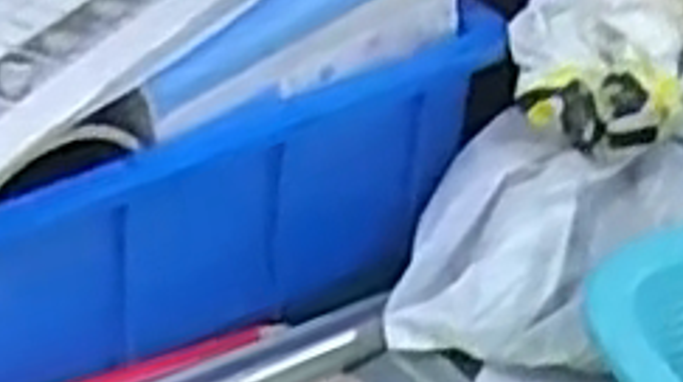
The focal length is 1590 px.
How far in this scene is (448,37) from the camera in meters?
0.490

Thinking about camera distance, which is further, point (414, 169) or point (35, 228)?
point (414, 169)

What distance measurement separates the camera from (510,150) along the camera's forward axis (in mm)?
499

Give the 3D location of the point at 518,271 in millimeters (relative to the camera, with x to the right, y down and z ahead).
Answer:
(52, 24, 474)

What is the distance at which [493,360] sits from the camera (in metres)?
0.475

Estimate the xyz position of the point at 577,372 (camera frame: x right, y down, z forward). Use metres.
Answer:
(0.070, 0.054, 0.480)

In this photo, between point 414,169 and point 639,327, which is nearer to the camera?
point 639,327

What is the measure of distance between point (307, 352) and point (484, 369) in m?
0.054

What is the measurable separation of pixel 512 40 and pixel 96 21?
12.7 cm

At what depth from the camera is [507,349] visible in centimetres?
47.2

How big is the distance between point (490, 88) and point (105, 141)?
0.443ft

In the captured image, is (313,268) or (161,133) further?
(313,268)

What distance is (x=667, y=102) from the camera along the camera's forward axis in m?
0.454

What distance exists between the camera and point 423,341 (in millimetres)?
487

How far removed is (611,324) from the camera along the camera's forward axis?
418mm

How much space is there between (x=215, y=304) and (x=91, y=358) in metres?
0.040

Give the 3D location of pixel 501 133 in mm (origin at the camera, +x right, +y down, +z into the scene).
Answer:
(51, -18, 506)

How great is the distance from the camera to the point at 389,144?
0.483m

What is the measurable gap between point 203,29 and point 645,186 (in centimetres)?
14.1

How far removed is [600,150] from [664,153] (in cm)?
2.2

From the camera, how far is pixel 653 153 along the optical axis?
1.564 feet
